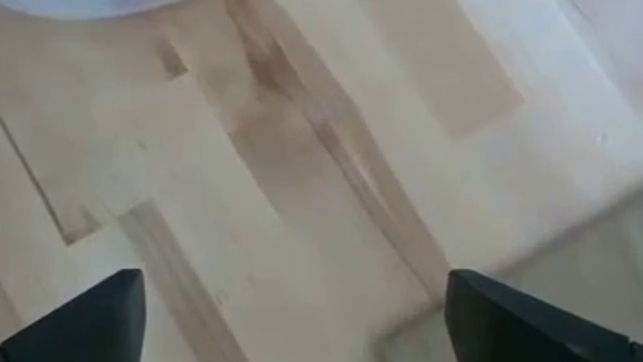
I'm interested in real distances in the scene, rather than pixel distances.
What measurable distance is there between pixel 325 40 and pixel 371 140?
5.4 centimetres

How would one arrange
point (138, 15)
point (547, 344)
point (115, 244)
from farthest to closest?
point (138, 15), point (115, 244), point (547, 344)

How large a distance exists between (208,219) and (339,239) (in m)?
0.061

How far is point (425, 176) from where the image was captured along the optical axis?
0.282 metres

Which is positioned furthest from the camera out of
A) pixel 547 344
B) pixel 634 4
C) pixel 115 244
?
pixel 634 4

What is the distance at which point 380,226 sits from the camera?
0.898 ft

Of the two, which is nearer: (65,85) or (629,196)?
(65,85)

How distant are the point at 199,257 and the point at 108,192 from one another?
0.051 meters

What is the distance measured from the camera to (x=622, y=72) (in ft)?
1.007

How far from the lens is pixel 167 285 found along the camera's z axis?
25.3cm

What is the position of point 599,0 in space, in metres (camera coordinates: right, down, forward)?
(0.139, -0.091, 0.313)

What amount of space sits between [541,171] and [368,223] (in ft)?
0.290

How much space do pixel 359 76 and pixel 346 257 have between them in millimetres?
87

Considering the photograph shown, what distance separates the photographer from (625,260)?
0.281m

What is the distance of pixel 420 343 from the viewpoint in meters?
0.259

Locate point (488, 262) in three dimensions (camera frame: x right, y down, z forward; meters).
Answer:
(0.076, 0.038, 0.278)

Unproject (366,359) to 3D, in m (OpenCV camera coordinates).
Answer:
(0.019, 0.079, 0.260)

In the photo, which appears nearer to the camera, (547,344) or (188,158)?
(547,344)

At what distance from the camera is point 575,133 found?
297 millimetres

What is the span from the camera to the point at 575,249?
0.913ft

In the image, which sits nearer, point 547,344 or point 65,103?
point 547,344

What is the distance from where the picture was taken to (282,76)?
0.281m

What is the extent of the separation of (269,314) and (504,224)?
118mm
